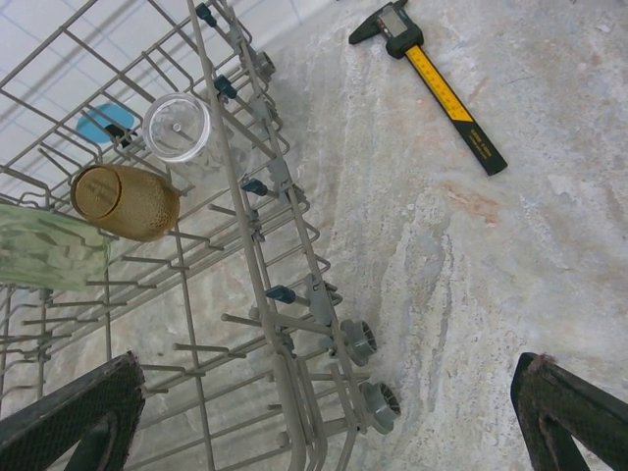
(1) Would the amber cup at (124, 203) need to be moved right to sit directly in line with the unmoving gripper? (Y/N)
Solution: Y
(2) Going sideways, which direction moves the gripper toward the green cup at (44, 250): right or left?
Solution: left
